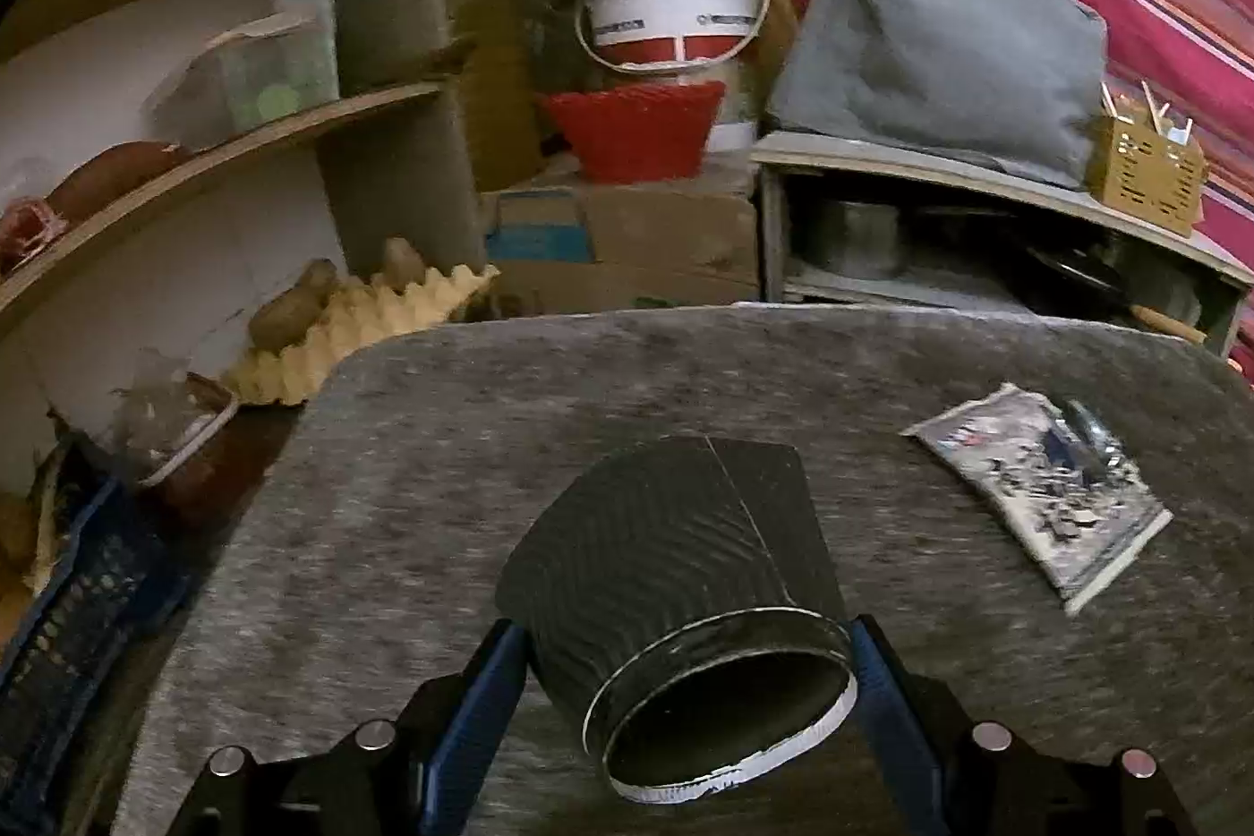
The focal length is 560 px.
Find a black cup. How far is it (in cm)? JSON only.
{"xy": [673, 590], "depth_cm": 10.2}
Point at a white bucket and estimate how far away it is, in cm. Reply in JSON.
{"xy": [673, 24], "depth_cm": 59.9}
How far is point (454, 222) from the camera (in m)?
0.601
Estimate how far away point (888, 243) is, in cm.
71.3
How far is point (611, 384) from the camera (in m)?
0.288
